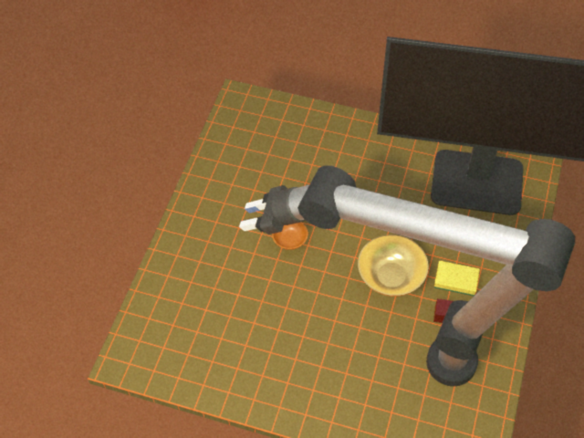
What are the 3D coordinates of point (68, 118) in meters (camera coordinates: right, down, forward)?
(-0.868, -0.392, 3.545)

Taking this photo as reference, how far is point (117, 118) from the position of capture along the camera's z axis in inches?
139.41

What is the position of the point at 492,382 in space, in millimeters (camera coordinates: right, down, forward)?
(435, 356, 1978)

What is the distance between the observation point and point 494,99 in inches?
78.65

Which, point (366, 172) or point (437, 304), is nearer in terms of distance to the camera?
point (437, 304)

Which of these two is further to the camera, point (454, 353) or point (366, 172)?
point (366, 172)

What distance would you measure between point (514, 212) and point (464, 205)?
0.119m

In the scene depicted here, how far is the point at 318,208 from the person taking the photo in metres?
1.703

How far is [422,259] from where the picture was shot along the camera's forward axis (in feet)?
6.900

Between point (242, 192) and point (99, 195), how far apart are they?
4.027 ft

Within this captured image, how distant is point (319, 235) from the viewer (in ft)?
7.184

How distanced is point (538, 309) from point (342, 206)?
1.585 metres

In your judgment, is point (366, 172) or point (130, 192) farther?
point (130, 192)

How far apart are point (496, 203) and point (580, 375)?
38.98 inches

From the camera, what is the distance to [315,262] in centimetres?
215.0

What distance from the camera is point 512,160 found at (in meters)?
2.292

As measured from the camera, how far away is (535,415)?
2.859 meters
